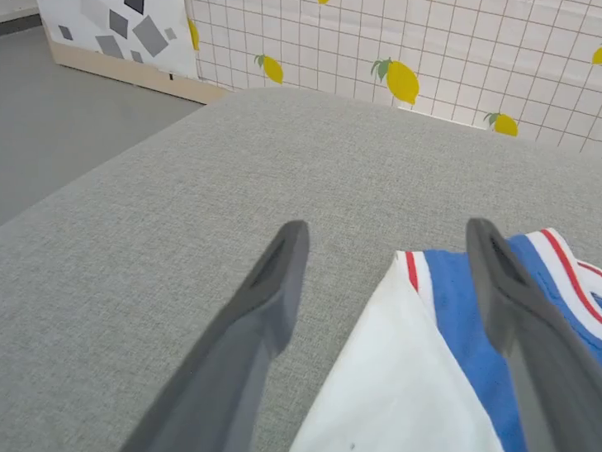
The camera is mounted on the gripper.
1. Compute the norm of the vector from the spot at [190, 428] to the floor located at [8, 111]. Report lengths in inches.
54.8 in
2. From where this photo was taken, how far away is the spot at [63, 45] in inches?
51.3 in
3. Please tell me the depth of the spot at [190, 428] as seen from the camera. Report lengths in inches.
2.5 in
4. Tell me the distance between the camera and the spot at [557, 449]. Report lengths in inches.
2.1 in
